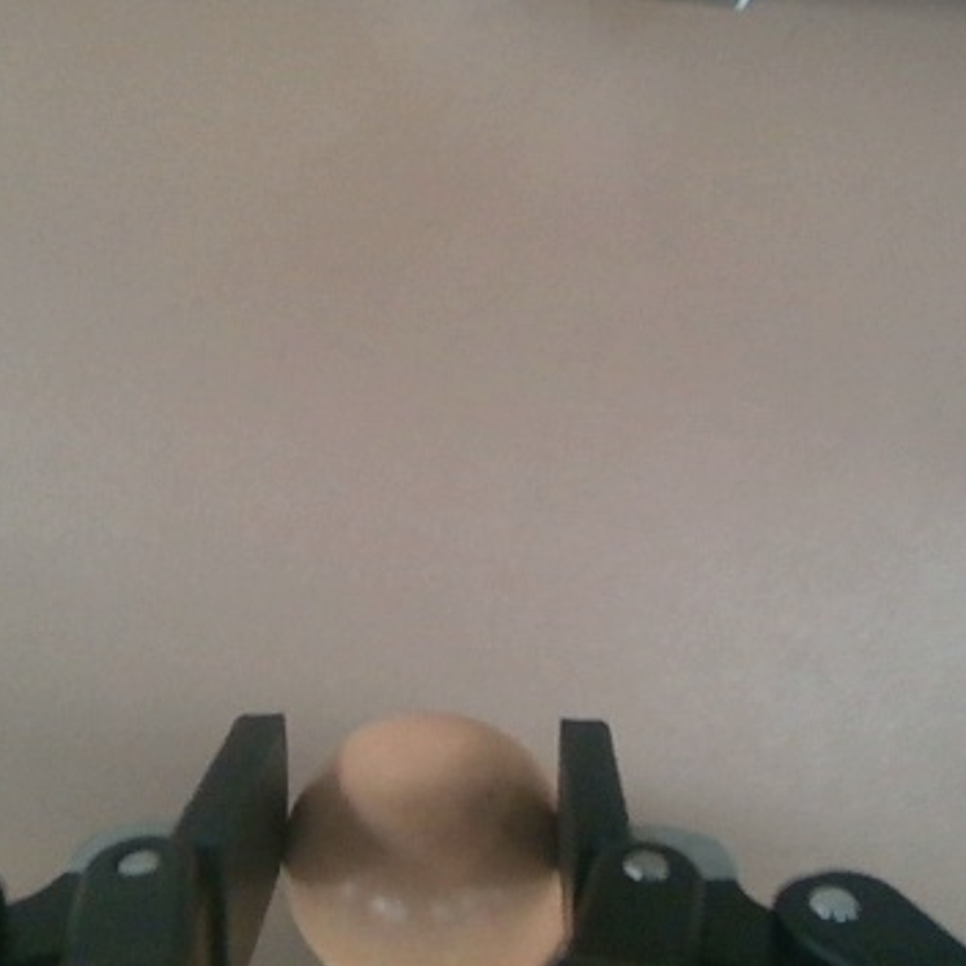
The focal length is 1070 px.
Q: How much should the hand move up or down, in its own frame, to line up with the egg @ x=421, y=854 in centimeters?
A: Down: 0.3cm
